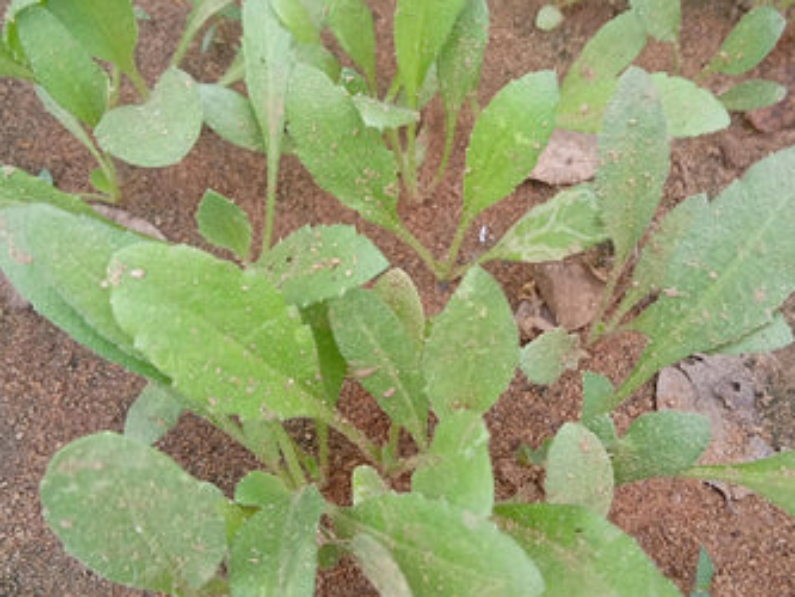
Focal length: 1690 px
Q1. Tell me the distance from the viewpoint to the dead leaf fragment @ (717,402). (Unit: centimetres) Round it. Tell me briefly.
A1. Somewhere near 36 cm.

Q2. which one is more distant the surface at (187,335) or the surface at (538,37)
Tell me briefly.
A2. The surface at (538,37) is more distant.

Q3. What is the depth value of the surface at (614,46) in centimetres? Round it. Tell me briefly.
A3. That's 39 cm.

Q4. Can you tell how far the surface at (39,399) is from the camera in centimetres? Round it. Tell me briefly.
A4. Roughly 36 cm.

